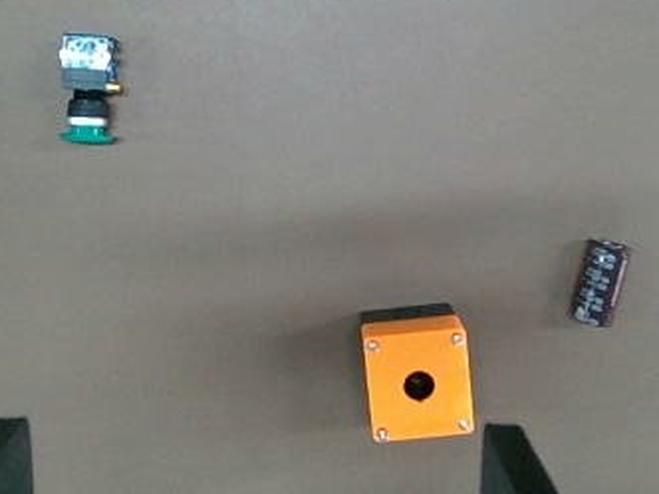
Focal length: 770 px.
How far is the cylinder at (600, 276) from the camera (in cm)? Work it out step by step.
Physical size ≈ 6.3 cm
Endpoints: (588, 323), (609, 243)
Apparent size = √((609 − 588)² + (323 − 243)²) = 83 px
Depth = focal length × physical size ÷ apparent size = 770 × 6.3 ÷ 83 = 58.4 cm
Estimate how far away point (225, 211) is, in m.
0.592
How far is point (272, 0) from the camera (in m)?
0.573
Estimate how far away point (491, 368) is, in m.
0.604
